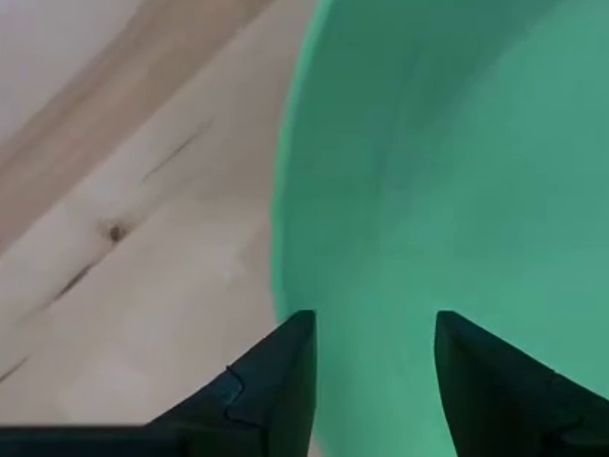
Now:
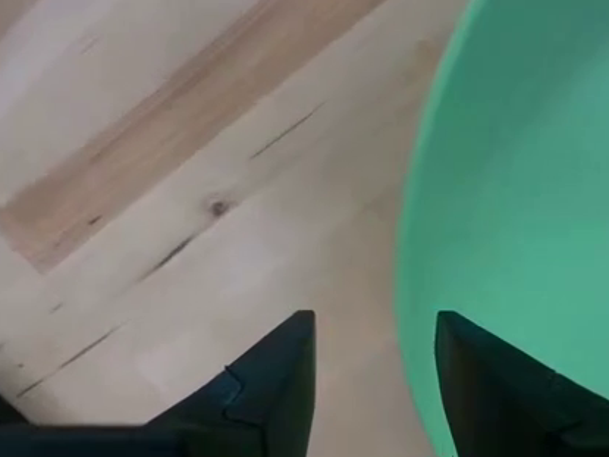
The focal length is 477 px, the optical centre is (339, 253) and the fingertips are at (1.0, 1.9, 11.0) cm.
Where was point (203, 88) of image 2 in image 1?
[89, 107]
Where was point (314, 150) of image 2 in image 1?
[207, 169]
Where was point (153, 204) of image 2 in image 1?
[49, 231]
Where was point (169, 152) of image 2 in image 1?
[60, 174]
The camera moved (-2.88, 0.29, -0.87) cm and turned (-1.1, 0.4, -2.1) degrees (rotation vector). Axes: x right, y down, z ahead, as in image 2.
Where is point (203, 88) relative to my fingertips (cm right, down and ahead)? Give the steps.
Same point in image 1: (89, 107)
Lens distortion: small
Without the rotation = (89, 107) rotated by (1.1, -0.4, 2.1) degrees = (89, 87)
Parallax in x = 89 - 203 = -114 px
Pixels from centre = 89 - 339 = -250 px
Depth = (focal length * move right - pixels from centre * move ahead) / parallax = (477 * (-2.88) - (-250) * (-0.87)) / (-114) = (-1373.76 - 217.5) / (-114) = -1591.26 / (-114) = 14.0 cm
Right of the camera = (x - centre x) * depth / focal length = (203 - 339) * 14.0 / 477 = -4.0 cm
Down from the camera = (y - centre y) * depth / focal length = (88 - 253) * 14.0 / 477 = -4.8 cm
From the fingertips = (right, down, depth) - fingertips = (-4.0, -4.8, 14.0) - (1.0, 1.9, 11.0) = (-5.0, -6.7, 3.0) cm
Between the fingers? no
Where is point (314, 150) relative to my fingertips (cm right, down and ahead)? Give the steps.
Same point in image 1: (207, 169)
Lens distortion: small
Without the rotation = (207, 169) rotated by (1.1, -0.4, 2.1) degrees = (206, 154)
Parallax in x = 206 - 314 = -108 px
Pixels from centre = 206 - 339 = -133 px
Depth = (focal length * move right - pixels from centre * move ahead) / parallax = (477 * (-2.88) - (-133) * (-0.87)) / (-108) = (-1373.76 - 115.71) / (-108) = -1489.47 / (-108) = 13.8 cm
Right of the camera = (x - centre x) * depth / focal length = (314 - 339) * 13.8 / 477 = -0.7 cm
Down from the camera = (y - centre y) * depth / focal length = (150 - 253) * 13.8 / 477 = -3.0 cm
From the fingertips = (right, down, depth) - fingertips = (-0.7, -3.0, 13.8) - (1.0, 1.9, 11.0) = (-1.7, -4.9, 2.8) cm
Between the fingers? no
